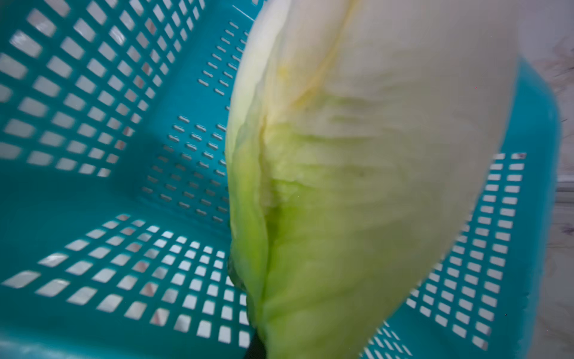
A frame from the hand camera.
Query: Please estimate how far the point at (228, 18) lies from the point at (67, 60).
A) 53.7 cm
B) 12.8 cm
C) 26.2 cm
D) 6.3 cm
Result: B
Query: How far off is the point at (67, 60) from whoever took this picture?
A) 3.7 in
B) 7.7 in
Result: A
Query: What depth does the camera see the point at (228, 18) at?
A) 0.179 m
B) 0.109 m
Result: A
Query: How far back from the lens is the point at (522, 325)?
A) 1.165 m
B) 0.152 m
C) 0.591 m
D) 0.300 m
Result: B
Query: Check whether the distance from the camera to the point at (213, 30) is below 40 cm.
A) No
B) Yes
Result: B
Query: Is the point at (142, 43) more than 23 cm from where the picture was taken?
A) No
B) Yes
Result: A
